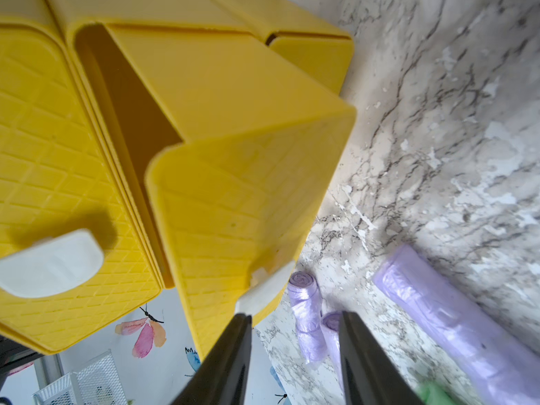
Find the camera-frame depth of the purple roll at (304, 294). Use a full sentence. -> The purple roll at (304, 294) sits 0.28 metres from the camera.
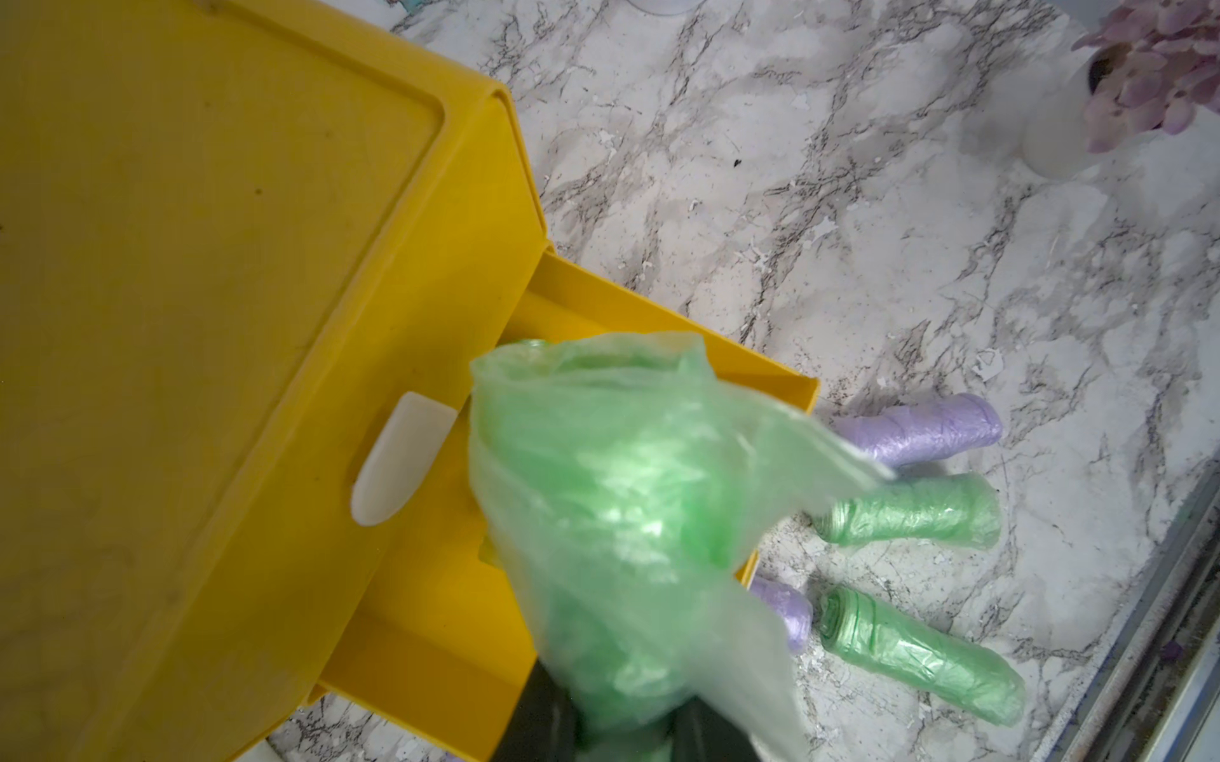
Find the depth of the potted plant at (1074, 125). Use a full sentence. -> The potted plant at (1074, 125) sits 0.31 metres from the camera.
